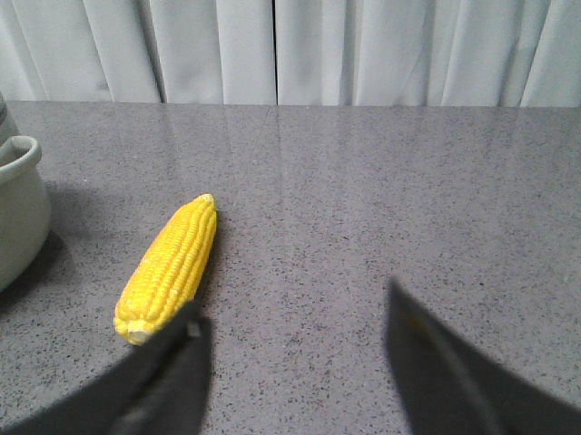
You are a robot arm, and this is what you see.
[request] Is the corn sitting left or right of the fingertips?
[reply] left
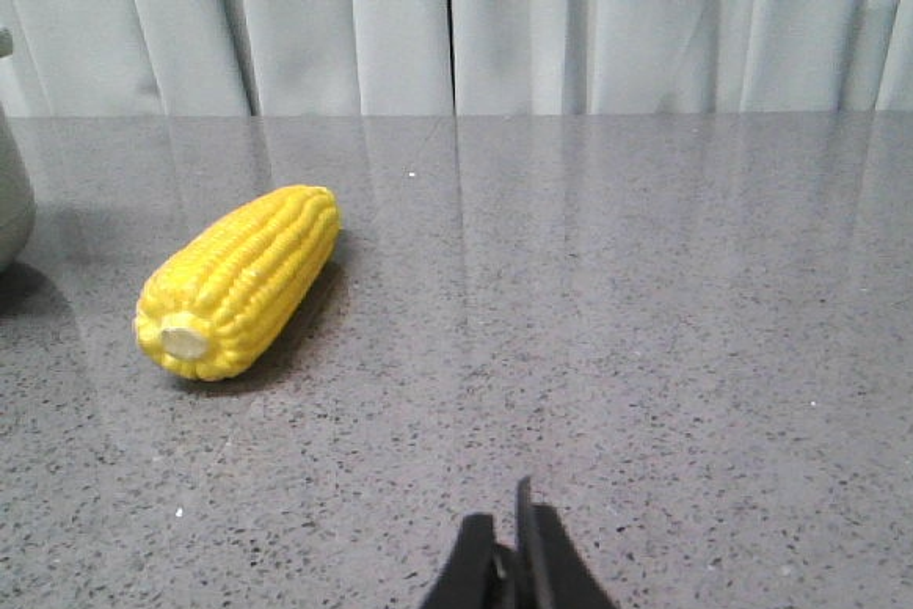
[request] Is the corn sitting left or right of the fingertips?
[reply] left
